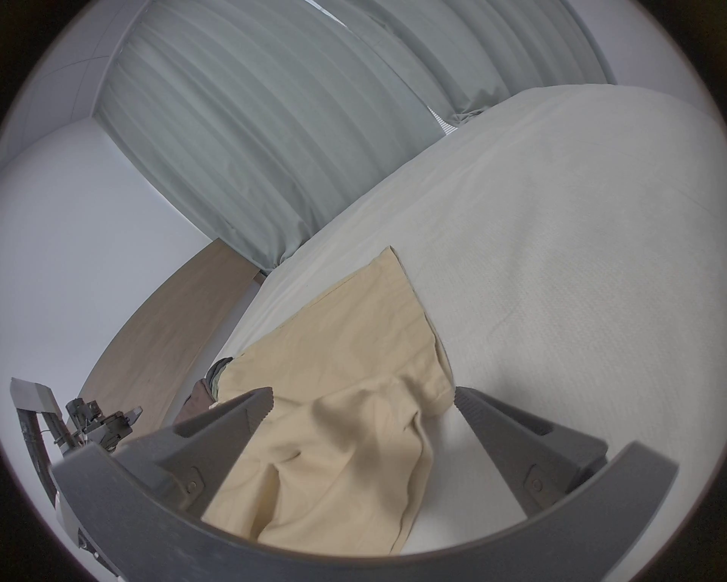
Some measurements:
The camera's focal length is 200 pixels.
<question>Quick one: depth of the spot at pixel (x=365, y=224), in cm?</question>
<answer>50.2 centimetres.</answer>
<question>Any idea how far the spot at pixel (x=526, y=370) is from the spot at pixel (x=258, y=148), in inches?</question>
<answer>51.7 inches.</answer>
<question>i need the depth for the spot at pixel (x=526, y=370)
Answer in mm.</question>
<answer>83 millimetres.</answer>
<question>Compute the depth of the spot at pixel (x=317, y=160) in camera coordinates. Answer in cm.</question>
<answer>89.5 centimetres.</answer>
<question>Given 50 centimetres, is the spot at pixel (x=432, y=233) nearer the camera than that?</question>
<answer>Yep.</answer>
